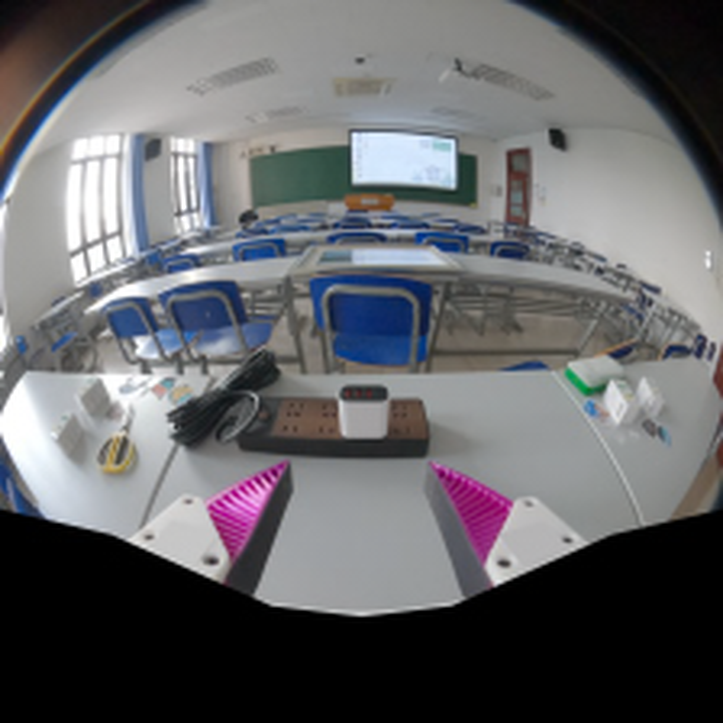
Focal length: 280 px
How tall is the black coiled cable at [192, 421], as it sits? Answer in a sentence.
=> I'd say 47 mm.
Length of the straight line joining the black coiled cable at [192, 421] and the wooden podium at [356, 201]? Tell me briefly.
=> Looks like 5553 mm.
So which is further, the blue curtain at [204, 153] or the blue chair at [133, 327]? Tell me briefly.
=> Farther: the blue curtain
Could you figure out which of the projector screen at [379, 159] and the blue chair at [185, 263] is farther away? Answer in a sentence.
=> The projector screen is the more distant one.
